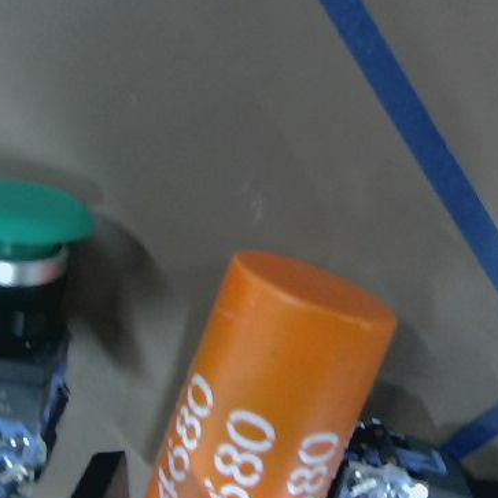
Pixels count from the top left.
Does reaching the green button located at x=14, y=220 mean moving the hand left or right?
Left.
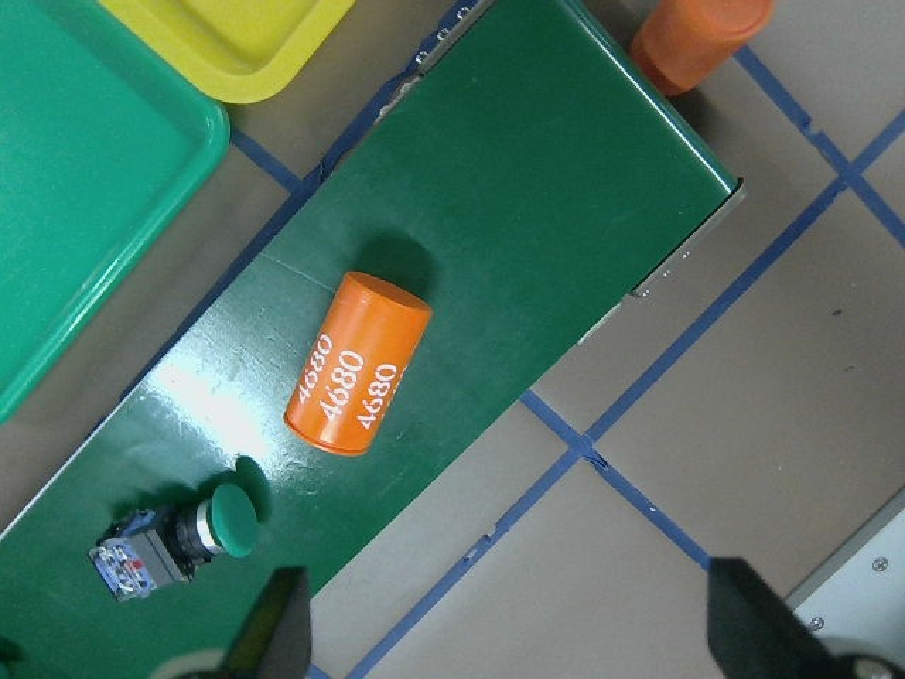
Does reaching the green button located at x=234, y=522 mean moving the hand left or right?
Left.
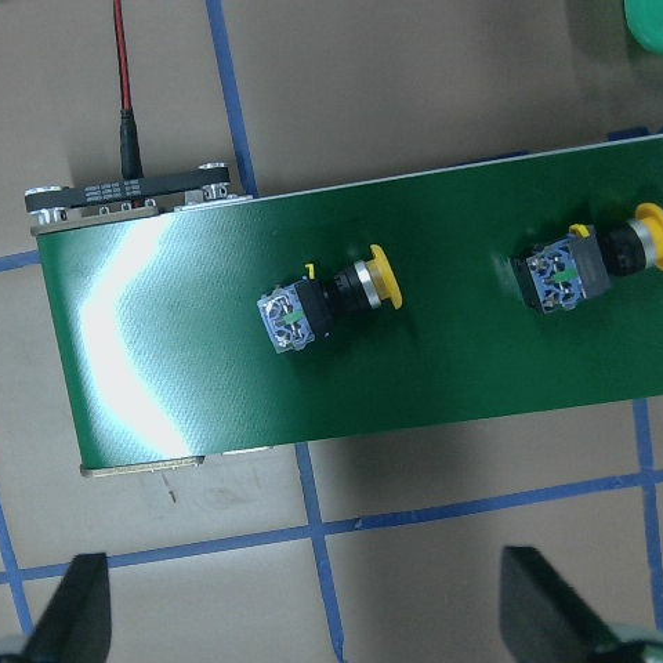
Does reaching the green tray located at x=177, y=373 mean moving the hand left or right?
Left.
